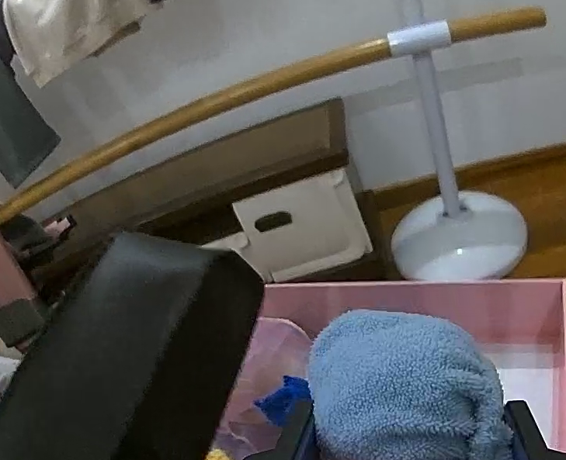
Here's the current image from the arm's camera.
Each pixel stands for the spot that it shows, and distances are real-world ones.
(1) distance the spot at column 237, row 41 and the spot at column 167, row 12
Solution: 0.8 feet
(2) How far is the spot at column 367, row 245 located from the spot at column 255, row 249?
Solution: 1.0 feet
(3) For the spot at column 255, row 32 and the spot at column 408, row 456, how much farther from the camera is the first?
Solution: 3.9 feet
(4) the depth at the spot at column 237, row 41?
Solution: 4.3 feet
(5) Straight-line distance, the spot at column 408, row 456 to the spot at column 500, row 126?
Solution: 5.1 feet
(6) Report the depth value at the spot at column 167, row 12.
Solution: 4.1 feet
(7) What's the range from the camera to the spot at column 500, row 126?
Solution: 4.7 feet
